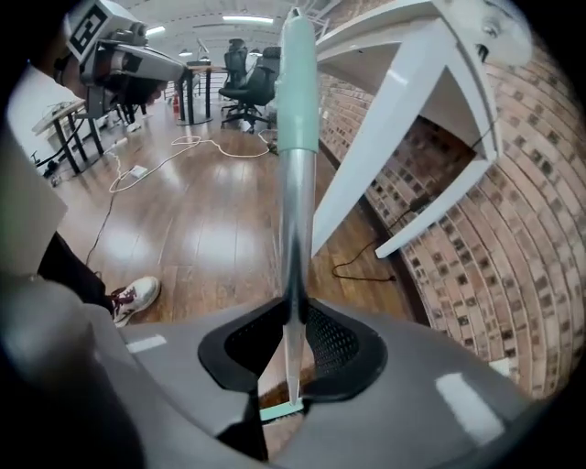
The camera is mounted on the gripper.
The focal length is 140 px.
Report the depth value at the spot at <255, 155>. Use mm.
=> 1060 mm
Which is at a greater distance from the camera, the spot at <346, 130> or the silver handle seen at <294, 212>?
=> the spot at <346, 130>
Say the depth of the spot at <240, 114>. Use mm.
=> 1367 mm
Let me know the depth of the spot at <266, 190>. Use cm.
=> 82.3 cm
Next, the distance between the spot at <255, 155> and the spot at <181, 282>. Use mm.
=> 1058 mm
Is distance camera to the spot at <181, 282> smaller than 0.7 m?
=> yes
